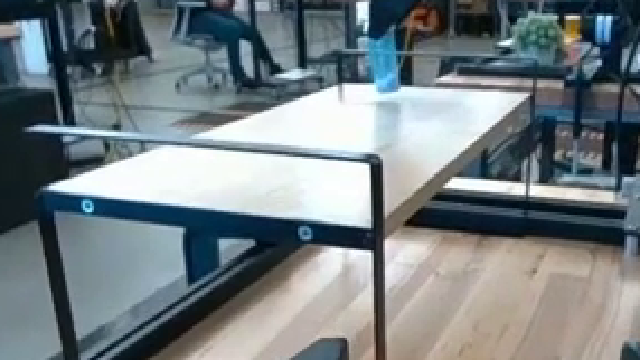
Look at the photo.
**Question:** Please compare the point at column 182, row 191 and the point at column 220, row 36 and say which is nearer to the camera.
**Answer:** point at column 182, row 191

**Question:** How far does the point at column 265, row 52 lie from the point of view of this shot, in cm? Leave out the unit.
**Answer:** 477

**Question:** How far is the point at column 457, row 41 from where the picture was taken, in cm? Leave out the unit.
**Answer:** 443

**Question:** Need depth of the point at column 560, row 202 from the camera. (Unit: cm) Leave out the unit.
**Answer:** 75

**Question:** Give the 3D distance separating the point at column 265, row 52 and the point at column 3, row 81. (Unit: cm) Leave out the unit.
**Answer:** 152

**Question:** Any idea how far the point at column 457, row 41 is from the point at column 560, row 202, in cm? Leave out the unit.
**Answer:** 383

